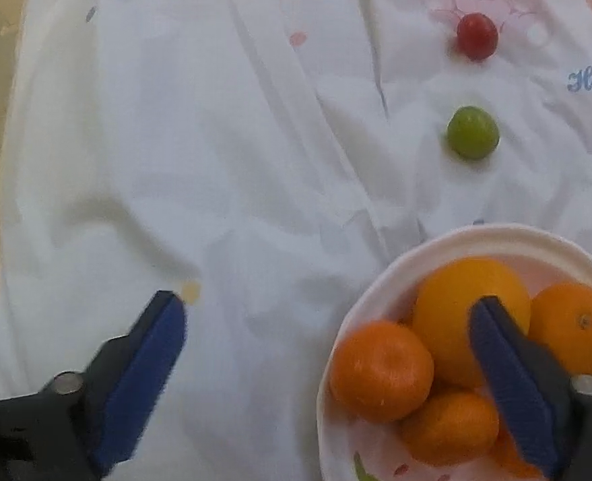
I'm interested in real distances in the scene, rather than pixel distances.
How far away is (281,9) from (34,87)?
0.579ft

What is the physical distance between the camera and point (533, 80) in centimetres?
24.3

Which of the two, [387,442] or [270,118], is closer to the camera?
[387,442]

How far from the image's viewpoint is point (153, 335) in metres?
0.098

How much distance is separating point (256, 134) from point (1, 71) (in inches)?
41.04

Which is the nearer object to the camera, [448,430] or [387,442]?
[448,430]

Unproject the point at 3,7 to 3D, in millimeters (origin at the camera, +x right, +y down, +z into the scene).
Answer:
(-654, -471, 625)

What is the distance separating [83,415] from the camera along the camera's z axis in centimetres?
7.1

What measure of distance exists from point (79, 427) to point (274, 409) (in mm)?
127

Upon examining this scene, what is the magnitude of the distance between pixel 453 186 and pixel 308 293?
10.3 centimetres

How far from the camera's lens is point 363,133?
0.225 m

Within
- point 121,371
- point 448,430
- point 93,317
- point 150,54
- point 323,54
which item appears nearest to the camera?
point 121,371

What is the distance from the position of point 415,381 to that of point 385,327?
2.6 cm

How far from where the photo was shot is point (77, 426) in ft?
0.226

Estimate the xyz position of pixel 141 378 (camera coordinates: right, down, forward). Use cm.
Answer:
(-3.6, 3.3, 8.9)

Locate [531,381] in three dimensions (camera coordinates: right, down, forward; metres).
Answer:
(0.049, 0.032, 0.075)

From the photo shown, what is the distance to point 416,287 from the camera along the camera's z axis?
0.664 ft

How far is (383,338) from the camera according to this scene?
162mm

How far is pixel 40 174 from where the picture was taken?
0.683 feet

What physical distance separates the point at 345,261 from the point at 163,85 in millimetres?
138

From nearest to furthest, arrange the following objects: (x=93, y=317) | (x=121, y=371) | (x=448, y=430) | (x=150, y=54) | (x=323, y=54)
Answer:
(x=121, y=371)
(x=448, y=430)
(x=93, y=317)
(x=150, y=54)
(x=323, y=54)

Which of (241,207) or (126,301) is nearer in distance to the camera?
(126,301)

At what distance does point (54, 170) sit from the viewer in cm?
20.4
